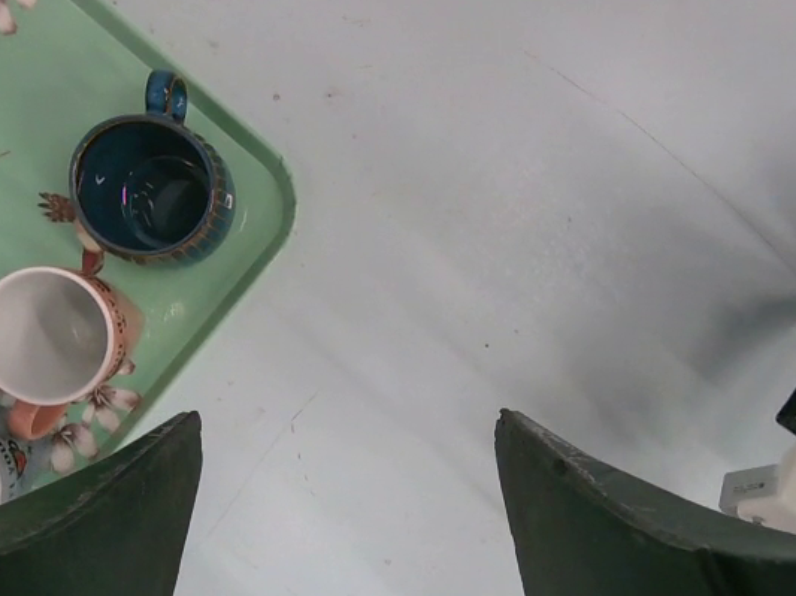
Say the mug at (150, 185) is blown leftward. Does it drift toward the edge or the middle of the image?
The edge
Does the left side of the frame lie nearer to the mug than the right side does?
Yes
